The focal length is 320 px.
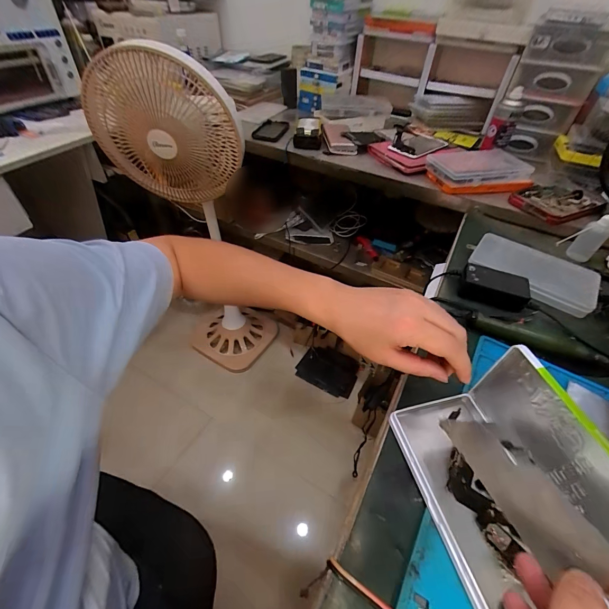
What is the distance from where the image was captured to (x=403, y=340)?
0.928 feet

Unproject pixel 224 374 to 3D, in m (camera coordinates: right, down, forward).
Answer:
(-0.306, 0.268, 1.209)

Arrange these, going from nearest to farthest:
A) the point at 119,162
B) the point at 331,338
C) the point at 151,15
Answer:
the point at 119,162
the point at 151,15
the point at 331,338

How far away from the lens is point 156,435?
105.6 centimetres

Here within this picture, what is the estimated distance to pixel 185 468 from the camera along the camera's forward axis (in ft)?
3.305

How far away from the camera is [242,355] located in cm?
124.1

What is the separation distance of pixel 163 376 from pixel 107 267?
3.249 feet

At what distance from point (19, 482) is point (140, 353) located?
1.098 meters

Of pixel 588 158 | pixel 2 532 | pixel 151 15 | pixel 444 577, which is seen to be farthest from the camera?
pixel 151 15

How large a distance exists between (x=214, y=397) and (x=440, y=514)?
1017 mm

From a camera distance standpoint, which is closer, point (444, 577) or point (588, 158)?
point (444, 577)

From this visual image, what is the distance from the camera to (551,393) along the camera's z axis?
26.3 centimetres

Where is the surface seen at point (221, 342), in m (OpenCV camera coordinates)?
(-0.329, 0.152, 1.259)

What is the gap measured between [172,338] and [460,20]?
4.212 ft

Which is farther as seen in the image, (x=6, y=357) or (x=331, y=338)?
(x=331, y=338)

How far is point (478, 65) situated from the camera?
758mm

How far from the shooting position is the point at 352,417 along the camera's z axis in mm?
1107

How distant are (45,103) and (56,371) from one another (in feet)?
3.732

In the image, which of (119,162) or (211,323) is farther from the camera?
(211,323)

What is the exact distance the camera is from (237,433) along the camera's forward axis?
110.4 centimetres

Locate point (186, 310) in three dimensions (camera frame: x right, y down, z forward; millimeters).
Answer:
(-520, 24, 1394)

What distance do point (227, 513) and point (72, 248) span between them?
3.023ft

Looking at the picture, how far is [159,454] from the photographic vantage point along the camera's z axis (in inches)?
40.21
